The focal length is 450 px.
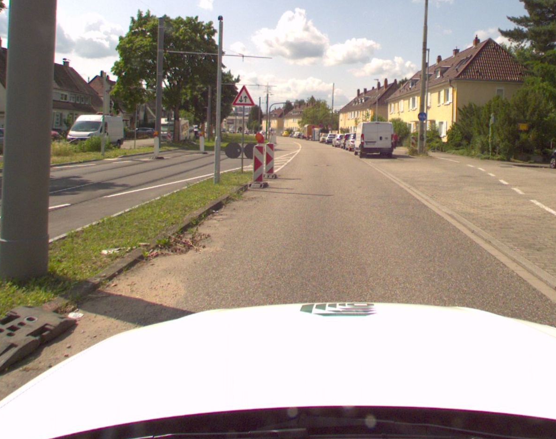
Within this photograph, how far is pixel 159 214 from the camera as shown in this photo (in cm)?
825

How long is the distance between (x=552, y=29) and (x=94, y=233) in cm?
3509

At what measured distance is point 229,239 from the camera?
22.5ft

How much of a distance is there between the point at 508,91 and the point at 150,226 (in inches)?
1447

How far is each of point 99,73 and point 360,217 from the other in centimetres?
7737

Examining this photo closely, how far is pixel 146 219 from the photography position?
7962mm

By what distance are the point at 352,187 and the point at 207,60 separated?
110 feet

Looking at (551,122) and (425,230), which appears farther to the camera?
(551,122)

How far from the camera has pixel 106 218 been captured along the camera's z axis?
8046 millimetres

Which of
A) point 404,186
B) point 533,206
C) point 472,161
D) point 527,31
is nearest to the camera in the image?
point 533,206

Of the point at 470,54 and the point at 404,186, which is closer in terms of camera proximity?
the point at 404,186

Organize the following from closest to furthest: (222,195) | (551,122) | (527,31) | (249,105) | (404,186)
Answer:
(222,195), (404,186), (249,105), (551,122), (527,31)

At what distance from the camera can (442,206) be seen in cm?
895

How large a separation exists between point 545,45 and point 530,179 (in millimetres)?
26128

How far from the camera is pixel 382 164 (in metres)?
21.6

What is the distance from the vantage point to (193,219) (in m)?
7.85

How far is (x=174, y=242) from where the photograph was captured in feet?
21.9

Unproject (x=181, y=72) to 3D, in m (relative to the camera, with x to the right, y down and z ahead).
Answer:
(-8.77, -13.42, 41.28)

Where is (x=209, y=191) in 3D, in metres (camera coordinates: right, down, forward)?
(-1.61, -0.72, 11.33)

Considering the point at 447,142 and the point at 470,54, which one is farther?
the point at 470,54

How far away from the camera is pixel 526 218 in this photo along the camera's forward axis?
7.70 meters

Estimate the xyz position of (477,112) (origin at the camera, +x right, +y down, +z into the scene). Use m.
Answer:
(15.07, -7.82, 31.82)

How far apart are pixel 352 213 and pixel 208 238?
2.86 m
